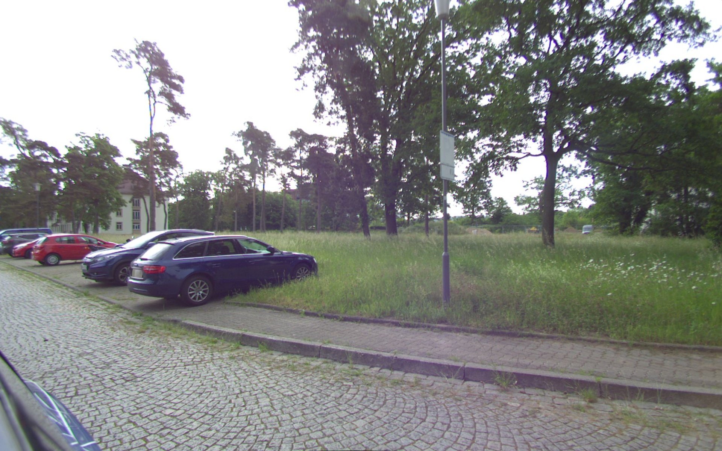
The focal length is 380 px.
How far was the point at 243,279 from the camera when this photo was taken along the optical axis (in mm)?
8662

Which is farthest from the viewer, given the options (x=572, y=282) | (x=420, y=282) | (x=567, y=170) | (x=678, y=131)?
(x=567, y=170)

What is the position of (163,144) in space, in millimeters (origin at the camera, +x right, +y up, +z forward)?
(-32099, 12933, 62564)

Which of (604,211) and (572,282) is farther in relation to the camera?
(604,211)

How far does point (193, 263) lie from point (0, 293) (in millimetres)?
6206

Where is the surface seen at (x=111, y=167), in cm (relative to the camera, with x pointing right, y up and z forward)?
(-4515, 1028, 6959)

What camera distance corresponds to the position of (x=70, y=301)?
29.0 ft

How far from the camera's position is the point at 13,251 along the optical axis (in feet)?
76.3

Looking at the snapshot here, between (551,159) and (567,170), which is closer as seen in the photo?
(551,159)

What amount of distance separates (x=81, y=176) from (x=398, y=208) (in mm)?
46553

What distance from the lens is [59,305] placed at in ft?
26.9

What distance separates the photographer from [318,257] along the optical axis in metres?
13.3

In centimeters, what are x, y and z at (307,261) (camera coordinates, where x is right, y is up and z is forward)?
(-127, -96, 1001)

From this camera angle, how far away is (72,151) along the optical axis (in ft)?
208

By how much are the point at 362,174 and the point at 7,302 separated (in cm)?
2512

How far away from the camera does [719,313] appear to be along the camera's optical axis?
5.12 m

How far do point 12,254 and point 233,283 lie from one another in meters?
23.3

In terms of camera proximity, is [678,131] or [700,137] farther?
[700,137]

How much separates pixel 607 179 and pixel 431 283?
133ft

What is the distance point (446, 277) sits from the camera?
7199 mm

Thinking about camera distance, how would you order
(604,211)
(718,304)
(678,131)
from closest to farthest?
(718,304) → (678,131) → (604,211)

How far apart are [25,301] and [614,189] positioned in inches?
1795

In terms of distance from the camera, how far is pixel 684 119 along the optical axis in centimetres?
1628
